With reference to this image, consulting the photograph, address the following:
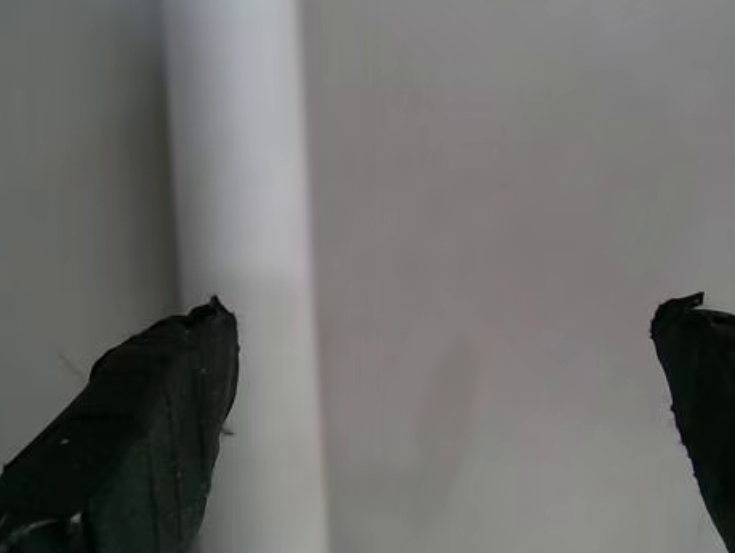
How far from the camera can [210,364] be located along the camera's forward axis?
0.093 metres

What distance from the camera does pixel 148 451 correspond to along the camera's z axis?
7.1cm

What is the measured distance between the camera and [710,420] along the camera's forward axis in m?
0.083

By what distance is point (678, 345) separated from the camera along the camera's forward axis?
92 millimetres

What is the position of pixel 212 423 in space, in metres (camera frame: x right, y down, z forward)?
(-0.022, 0.021, 0.094)

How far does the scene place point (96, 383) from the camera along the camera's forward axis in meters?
0.078

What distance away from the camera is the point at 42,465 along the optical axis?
0.216ft

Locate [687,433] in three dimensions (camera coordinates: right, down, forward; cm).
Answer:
(4.6, 2.2, 9.1)

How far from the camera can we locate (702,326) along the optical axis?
0.086m

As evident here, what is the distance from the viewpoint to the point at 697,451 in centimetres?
8.8

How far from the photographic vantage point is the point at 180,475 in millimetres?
80

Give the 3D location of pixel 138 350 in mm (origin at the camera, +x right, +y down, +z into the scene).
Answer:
(-30, 9, 84)
